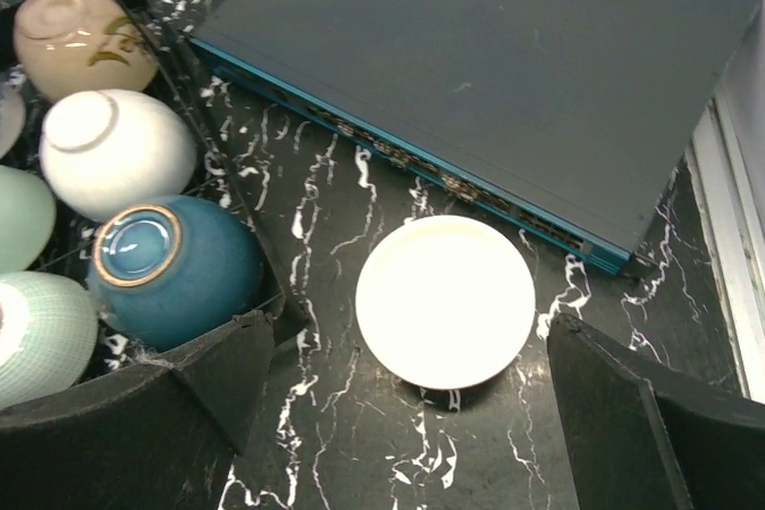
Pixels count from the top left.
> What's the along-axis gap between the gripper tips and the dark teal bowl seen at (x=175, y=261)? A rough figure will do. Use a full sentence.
The axial distance from the jaws to the dark teal bowl seen at (x=175, y=261) is 0.13 meters.
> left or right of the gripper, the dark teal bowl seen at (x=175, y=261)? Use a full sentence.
With respect to the fingers, the dark teal bowl seen at (x=175, y=261) is located on the left.
